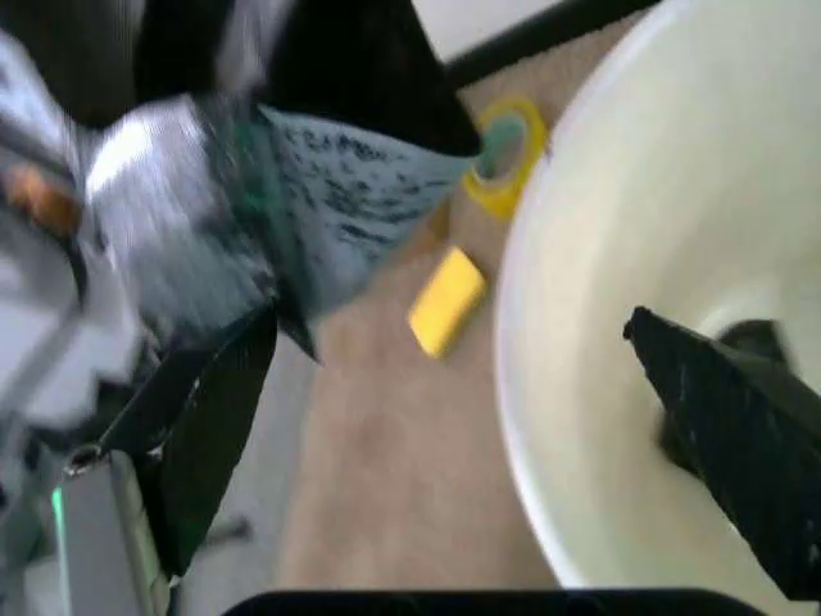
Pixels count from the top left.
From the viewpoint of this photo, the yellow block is 56.5 cm away.
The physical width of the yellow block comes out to 7.1 cm.
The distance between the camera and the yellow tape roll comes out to 57.7 cm.
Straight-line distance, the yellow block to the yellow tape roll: 17.7 cm.
